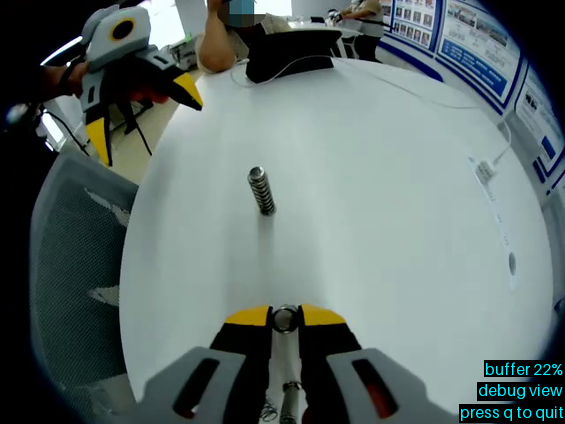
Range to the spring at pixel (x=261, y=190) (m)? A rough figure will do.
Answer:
0.15
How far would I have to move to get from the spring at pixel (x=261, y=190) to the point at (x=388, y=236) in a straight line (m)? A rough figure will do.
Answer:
0.13
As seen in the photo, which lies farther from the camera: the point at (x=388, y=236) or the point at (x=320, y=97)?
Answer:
point at (x=320, y=97)
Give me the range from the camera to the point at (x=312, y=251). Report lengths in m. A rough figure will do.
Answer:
0.17
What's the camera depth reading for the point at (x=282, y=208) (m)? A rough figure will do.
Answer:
0.19
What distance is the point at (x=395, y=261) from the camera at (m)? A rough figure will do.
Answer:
0.15
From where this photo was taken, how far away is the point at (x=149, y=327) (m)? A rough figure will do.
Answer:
0.13
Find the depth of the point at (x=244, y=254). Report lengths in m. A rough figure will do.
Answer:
0.17
